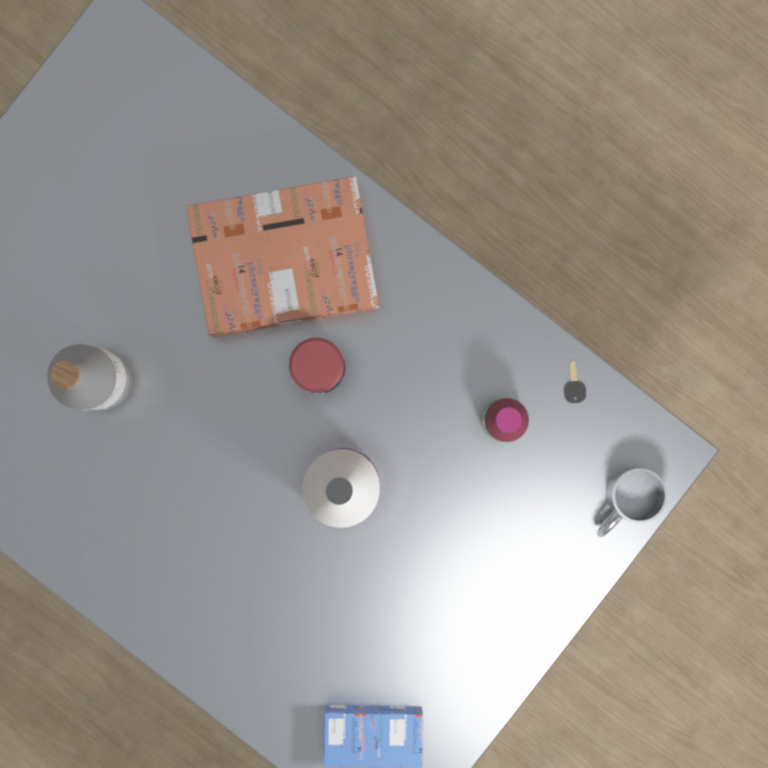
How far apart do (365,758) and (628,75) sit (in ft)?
4.26

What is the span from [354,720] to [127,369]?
513mm

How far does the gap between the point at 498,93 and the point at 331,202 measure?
851 mm

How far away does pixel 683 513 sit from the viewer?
3.27 metres

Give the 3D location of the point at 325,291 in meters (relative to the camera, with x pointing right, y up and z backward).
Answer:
(-0.072, 0.113, -2.499)

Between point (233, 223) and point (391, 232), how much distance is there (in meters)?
0.21

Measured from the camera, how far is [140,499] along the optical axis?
256.8 centimetres

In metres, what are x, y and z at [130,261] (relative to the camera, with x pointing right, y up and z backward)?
(-0.318, 0.154, -2.573)

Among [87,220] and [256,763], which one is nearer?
[87,220]

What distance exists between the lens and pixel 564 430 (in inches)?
101.17

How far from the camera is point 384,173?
3.28 meters

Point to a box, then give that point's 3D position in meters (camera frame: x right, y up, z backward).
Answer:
(373,736), at (-0.013, -0.427, -2.490)

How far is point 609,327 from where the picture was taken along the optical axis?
10.735 ft

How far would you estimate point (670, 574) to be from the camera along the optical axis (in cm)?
326.6

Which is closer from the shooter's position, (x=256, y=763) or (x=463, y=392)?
(x=463, y=392)

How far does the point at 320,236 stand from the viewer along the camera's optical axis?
250.0cm

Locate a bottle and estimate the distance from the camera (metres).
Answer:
(505, 419), 2.442 metres

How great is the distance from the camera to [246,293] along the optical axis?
2499 mm
